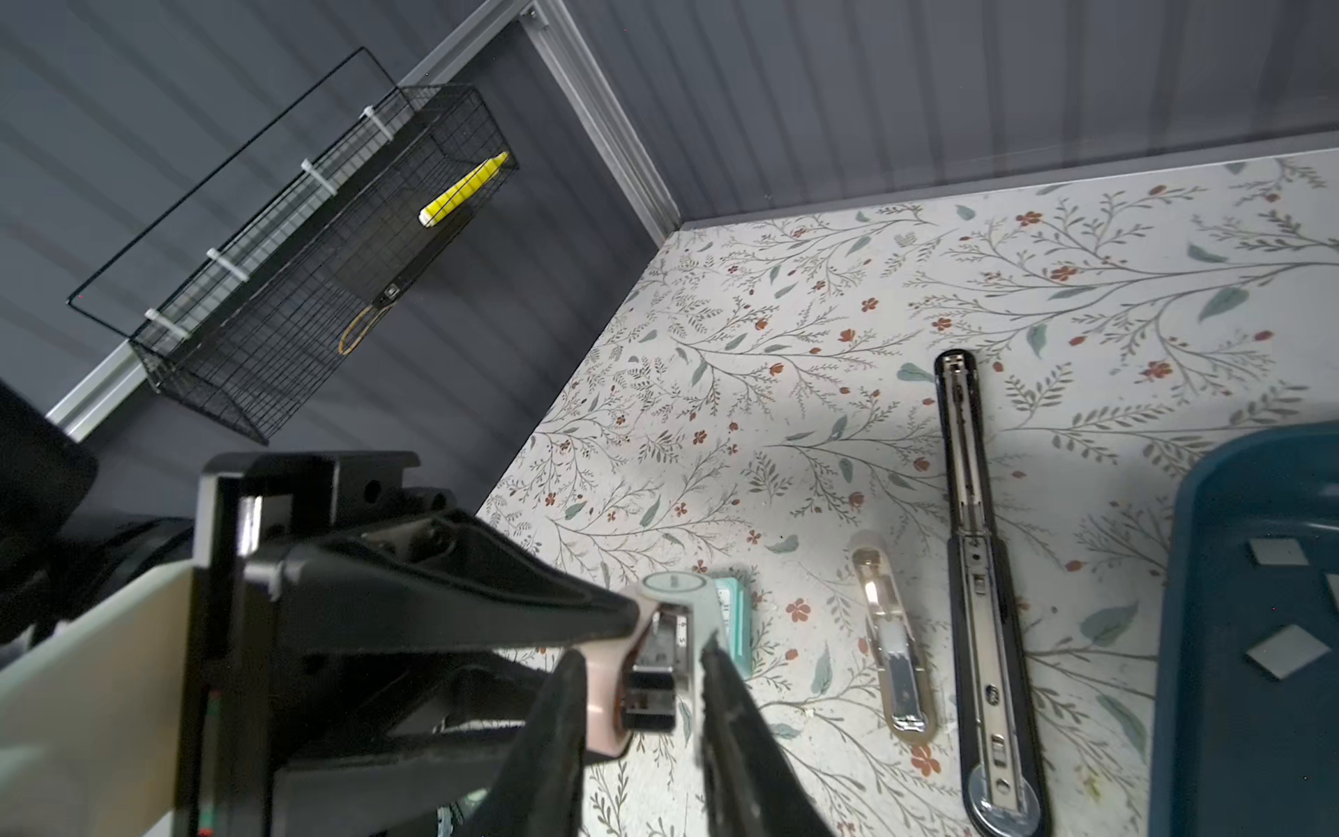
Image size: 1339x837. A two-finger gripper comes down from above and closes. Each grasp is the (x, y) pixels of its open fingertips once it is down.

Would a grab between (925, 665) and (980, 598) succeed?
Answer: No

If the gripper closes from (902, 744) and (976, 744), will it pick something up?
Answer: No

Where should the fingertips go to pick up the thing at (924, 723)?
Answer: [[854, 656], [939, 649]]

